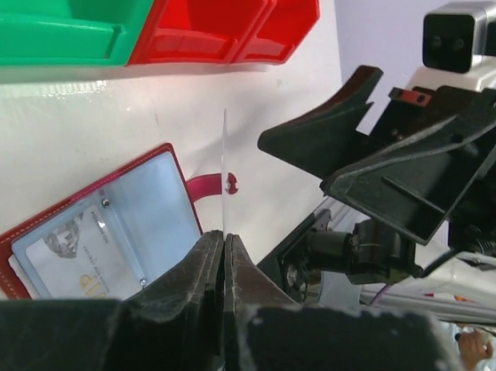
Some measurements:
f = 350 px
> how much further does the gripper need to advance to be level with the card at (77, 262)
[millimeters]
about 25 mm
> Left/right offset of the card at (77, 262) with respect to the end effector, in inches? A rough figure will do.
left 4 in
